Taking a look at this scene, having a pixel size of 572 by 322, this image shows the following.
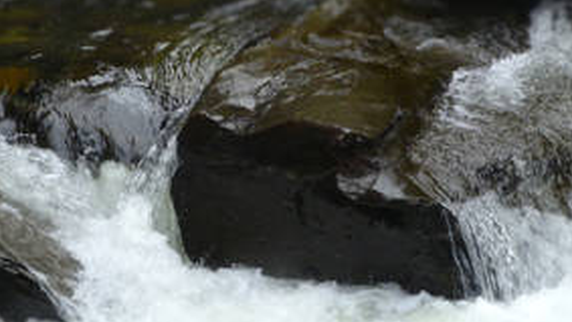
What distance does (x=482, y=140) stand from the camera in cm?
648

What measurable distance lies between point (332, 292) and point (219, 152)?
3.19 ft

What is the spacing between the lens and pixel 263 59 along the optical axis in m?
7.01

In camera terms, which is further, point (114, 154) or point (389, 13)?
point (389, 13)

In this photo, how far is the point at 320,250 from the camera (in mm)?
6122

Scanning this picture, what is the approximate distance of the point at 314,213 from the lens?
20.0 ft

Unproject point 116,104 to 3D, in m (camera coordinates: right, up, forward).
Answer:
(-1.03, 0.34, 6.98)

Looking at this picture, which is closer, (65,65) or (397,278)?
(397,278)

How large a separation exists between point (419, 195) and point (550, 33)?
2.98 m

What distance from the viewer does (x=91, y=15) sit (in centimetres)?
870

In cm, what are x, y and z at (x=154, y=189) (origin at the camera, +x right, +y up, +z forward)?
(-75, -16, 656)

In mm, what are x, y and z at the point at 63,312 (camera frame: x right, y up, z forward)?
(-1111, -757, 5726)

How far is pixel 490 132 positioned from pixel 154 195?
1.94 metres

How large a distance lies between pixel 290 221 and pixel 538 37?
3.03 meters

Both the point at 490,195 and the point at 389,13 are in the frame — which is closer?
the point at 490,195

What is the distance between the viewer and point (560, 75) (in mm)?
7510

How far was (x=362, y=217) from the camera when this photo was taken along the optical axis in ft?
19.6

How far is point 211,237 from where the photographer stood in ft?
20.8

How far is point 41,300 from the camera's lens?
570 centimetres

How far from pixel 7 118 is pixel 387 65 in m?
2.35

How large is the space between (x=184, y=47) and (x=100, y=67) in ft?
2.24
